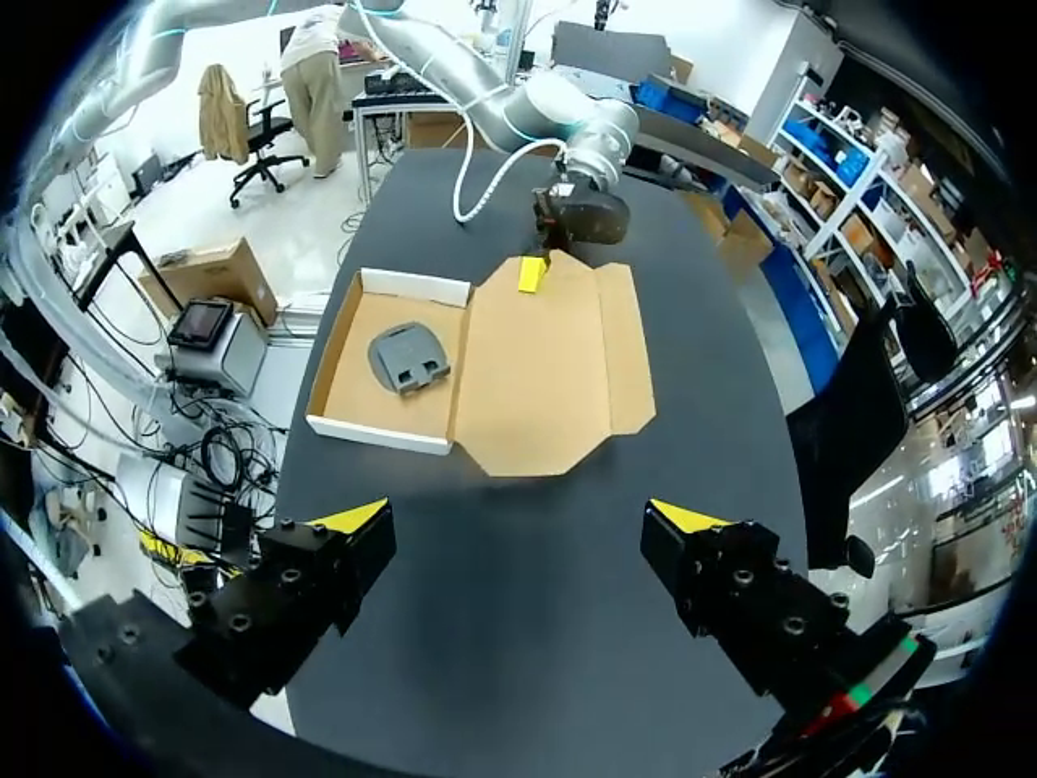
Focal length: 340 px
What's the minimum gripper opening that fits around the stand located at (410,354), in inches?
approx. 3.1 inches
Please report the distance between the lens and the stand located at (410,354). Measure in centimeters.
approx. 35.5 centimeters
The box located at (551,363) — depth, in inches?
approx. 12.3 inches
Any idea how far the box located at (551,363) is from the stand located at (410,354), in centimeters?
approx. 15.4 centimeters
